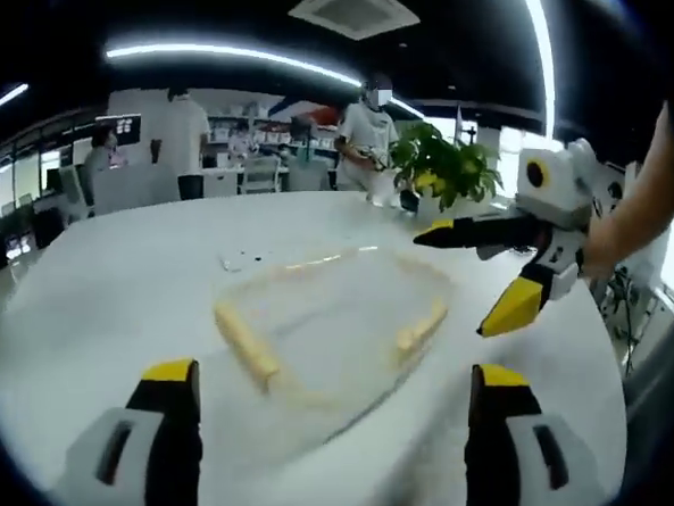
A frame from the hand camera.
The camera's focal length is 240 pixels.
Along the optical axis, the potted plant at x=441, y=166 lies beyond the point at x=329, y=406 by 0.45 m.
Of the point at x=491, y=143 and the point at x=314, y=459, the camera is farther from the point at x=491, y=143.
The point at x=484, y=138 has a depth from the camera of 4.37 m.
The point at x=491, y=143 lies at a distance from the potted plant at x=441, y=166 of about 5.41 m.
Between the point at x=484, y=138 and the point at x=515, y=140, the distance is 0.80 m.
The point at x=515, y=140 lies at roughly 3.77 m from the camera.
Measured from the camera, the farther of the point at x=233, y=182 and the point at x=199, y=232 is the point at x=233, y=182.
